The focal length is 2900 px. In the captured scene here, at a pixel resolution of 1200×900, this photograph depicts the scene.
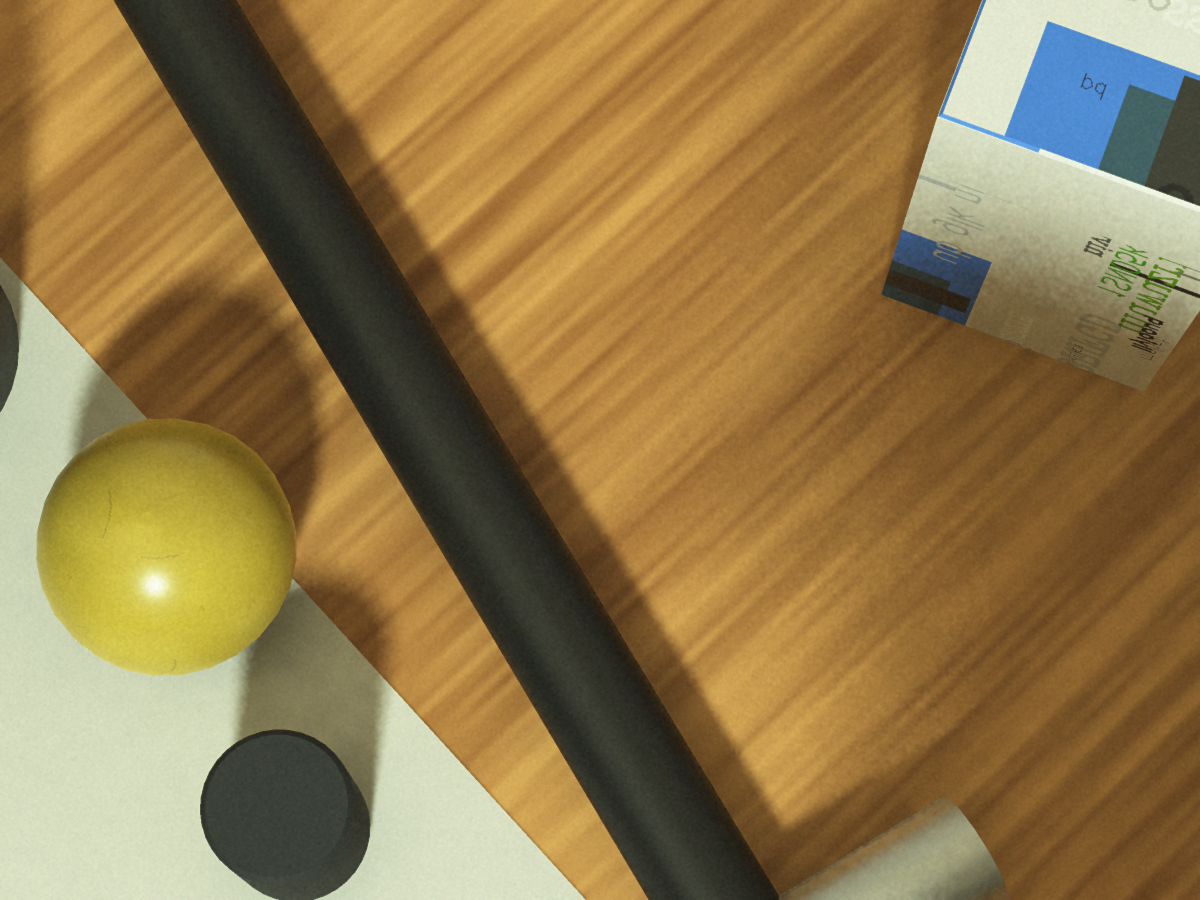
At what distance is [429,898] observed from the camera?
649 mm

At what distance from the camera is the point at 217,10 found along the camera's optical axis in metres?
0.675

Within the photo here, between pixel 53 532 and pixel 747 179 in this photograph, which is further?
pixel 747 179

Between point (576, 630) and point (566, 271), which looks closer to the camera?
point (576, 630)

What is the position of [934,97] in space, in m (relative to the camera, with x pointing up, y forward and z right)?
(0.084, 0.695, 0.080)

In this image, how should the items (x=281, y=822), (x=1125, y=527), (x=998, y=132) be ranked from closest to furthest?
(x=998, y=132), (x=281, y=822), (x=1125, y=527)

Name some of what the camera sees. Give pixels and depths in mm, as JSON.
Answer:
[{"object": "cylinder", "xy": [285, 815], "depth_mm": 609}]

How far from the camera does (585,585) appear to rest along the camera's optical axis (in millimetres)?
647

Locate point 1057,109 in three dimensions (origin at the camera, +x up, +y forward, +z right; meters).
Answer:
(0.066, 0.566, 0.089)

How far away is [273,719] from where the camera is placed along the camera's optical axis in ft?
2.161

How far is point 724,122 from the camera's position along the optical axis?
69.4cm

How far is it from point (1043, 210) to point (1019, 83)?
3.5cm

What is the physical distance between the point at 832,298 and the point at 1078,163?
0.415 ft

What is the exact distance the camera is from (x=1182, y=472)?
673 millimetres

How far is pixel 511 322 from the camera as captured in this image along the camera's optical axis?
2.236ft

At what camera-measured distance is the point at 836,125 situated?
2.275 feet

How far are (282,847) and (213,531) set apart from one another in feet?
0.223

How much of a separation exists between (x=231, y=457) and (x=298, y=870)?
0.296 ft
